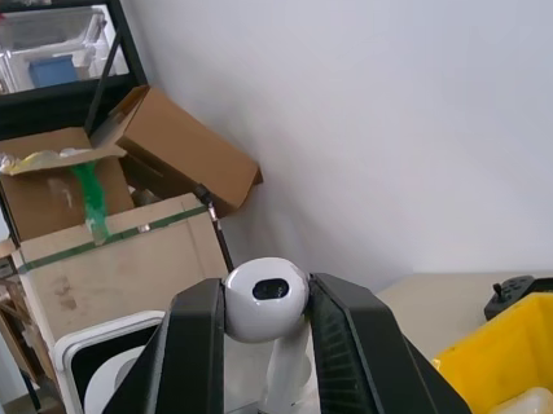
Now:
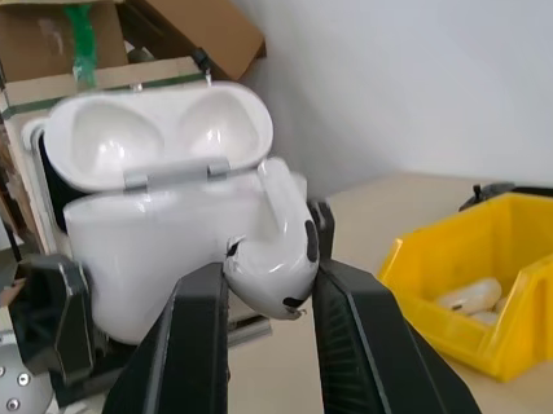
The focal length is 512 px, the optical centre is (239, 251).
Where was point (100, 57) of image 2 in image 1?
[108, 206]
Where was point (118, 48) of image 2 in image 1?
[124, 195]
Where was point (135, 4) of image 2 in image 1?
[135, 154]
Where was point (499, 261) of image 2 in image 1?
[542, 365]
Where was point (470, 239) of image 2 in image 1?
[508, 348]
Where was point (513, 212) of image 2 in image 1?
[544, 313]
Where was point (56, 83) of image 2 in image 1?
[68, 235]
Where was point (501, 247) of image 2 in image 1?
[542, 351]
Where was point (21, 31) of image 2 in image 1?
[32, 193]
